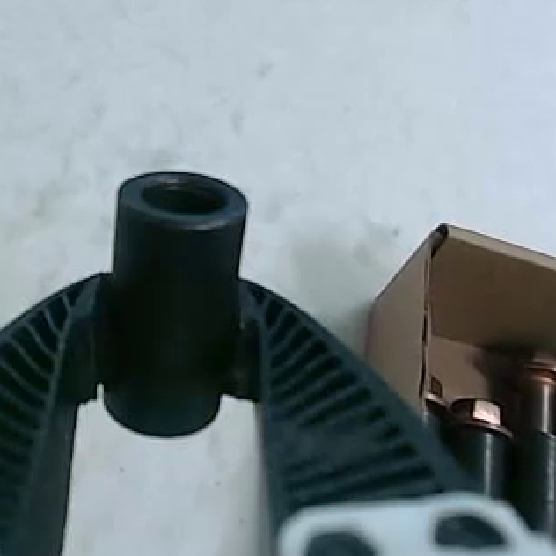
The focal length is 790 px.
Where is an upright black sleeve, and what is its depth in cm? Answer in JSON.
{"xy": [180, 252], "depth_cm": 12.0}
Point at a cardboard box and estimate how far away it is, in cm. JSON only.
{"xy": [541, 285], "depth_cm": 23.0}
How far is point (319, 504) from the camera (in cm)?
8.1
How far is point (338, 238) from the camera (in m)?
0.277
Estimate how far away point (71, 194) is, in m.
0.265
